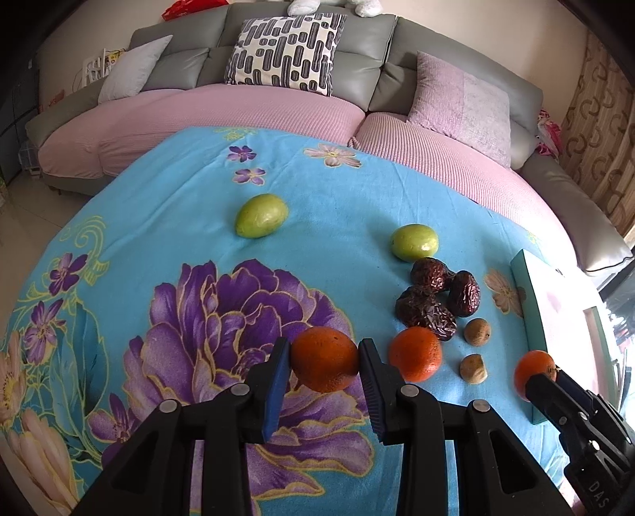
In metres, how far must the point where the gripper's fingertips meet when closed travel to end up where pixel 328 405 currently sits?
0.046

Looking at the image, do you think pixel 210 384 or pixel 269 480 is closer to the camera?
pixel 269 480

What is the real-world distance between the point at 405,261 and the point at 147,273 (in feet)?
0.775

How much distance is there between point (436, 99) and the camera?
551mm

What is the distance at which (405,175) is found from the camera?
34.4 centimetres

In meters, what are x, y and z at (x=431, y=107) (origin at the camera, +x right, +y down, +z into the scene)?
(0.344, -0.539, 0.561)

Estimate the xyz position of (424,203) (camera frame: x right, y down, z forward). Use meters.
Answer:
(0.143, -0.106, 0.306)

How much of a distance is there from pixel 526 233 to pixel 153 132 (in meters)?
0.873

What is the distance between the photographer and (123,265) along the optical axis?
159 millimetres

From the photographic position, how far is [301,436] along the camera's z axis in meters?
0.125

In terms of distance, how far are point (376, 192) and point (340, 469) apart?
0.297m

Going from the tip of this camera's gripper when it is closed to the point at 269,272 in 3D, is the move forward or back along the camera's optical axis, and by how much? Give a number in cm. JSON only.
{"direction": "forward", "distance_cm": 6.0}

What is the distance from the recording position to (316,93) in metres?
0.626

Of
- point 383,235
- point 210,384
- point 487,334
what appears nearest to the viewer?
point 210,384

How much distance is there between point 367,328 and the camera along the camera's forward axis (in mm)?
178

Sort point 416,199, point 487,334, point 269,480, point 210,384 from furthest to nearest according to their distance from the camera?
point 416,199 > point 487,334 > point 210,384 > point 269,480

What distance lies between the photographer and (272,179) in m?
0.270

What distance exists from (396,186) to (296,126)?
0.871 feet

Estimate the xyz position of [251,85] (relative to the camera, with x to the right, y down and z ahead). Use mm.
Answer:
(-229, -636, 586)

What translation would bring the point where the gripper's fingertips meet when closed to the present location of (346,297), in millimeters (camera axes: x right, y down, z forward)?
(20, -21, 61)

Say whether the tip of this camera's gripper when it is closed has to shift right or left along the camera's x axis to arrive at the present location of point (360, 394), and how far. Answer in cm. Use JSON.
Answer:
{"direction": "right", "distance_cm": 2.6}

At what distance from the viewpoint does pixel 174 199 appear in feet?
0.716

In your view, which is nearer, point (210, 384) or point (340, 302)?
point (210, 384)

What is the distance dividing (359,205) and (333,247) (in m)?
0.081

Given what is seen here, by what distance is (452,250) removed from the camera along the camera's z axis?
0.261 m

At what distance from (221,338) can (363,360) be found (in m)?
0.098
